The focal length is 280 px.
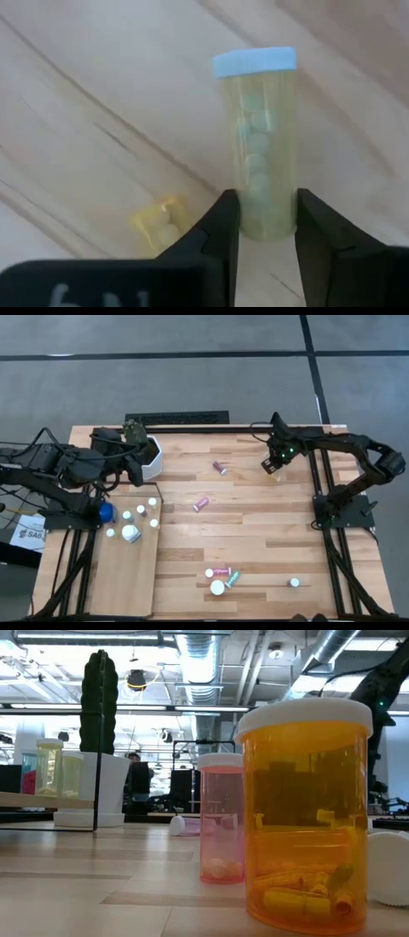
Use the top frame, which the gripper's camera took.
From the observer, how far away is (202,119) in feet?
0.394

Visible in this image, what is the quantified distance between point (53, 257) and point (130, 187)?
0.056 metres

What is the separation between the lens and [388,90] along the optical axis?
10.4 centimetres

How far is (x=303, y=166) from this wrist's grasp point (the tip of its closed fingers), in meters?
0.026

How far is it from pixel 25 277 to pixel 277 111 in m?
0.082

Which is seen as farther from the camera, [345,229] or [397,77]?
[397,77]

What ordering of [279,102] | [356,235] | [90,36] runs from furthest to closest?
1. [90,36]
2. [279,102]
3. [356,235]

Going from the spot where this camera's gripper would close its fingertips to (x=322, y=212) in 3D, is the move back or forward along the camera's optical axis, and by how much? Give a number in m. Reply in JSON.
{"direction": "back", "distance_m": 0.029}

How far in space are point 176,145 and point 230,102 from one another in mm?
35

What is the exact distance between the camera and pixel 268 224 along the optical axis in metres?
0.099

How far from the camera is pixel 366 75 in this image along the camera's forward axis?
10.5cm

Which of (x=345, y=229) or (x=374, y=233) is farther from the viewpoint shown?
(x=374, y=233)

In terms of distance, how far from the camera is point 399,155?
0.350ft

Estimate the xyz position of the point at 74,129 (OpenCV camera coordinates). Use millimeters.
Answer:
(-59, -11, 132)

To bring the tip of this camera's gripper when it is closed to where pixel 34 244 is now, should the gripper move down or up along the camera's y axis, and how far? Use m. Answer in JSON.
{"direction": "down", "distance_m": 0.026}

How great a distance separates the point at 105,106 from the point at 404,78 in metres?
0.128

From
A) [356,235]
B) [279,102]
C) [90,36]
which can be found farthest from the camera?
[90,36]

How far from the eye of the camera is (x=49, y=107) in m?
0.132

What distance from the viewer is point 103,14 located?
12.2 centimetres

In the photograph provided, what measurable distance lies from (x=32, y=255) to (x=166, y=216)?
0.074 m

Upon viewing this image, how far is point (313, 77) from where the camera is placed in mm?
109

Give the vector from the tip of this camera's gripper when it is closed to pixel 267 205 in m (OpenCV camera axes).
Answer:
(0.002, 0.000, -0.009)

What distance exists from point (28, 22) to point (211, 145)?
98 millimetres

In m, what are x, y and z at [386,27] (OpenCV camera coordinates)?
(0.072, -0.050, 0.102)

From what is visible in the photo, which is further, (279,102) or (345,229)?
(279,102)

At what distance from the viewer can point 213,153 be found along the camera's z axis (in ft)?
0.397

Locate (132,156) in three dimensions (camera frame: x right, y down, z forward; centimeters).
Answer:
(-3.2, 0.1, 12.8)
